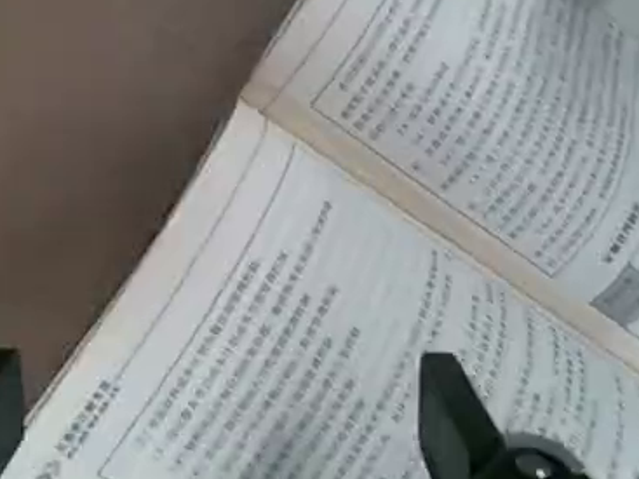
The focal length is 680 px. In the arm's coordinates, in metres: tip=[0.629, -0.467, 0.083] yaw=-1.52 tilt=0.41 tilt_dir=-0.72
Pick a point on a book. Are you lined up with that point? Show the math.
Book: pixel (498, 161)
Going straight down, the gripper lands at: (190, 340)
Error right in the image: about 0.118 m
Error up in the image: about 0.059 m
Image right, in the arm's axes = (cos(yaw), sin(yaw)) = (cos(-1.52), sin(-1.52)) = (0.051, -0.999)
Image up, in the arm's axes = (-sin(yaw), cos(yaw)) = (0.999, 0.051)
Move = error right * image right + error up * image up = 0.118 * (0.051, -0.999) + 0.059 * (0.999, 0.051) = (0.065, -0.115) m
Goal = tip + move = (0.629, -0.467) + (0.065, -0.115) = (0.694, -0.582) m
Length of the move = sqrt(0.065^2 + (-0.115)^2) = 0.132 m
Lined up (within 0.02 m)? 0.132 >= 0.02, so no
